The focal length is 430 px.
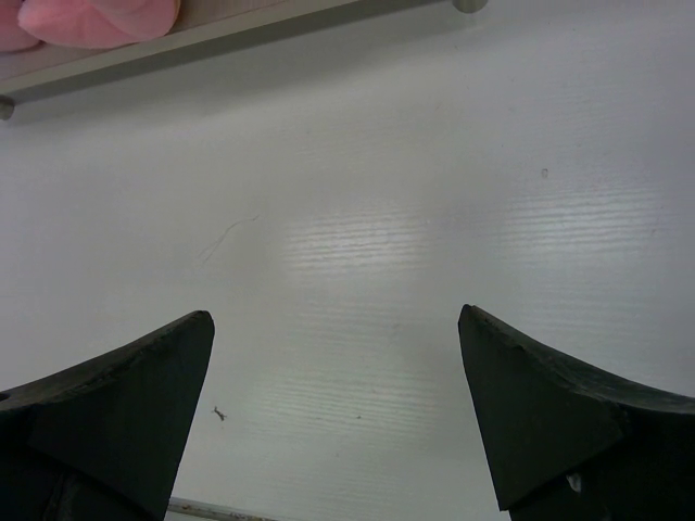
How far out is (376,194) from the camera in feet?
0.988

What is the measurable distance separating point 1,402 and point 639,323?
286mm

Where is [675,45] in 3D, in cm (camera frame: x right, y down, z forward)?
(18.9, -12.7, 24.6)

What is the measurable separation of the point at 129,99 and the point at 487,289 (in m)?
0.344

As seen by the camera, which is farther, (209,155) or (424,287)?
(209,155)

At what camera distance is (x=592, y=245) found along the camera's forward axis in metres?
0.256

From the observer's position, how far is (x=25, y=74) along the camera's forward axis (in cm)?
33.0

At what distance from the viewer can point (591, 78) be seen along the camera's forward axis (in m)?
0.260

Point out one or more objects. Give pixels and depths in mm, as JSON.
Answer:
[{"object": "table", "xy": [336, 325], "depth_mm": 307}]

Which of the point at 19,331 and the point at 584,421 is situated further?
the point at 19,331

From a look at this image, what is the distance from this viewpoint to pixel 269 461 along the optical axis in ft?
1.049

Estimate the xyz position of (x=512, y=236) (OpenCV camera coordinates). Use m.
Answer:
(0.103, -0.017, 0.271)

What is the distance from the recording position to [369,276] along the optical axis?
11.82 inches

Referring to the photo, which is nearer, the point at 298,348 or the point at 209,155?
the point at 298,348

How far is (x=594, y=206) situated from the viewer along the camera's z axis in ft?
0.840

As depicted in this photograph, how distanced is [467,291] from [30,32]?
1.001 ft

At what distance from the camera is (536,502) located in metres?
0.089

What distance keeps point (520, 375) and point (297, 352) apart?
23.7cm
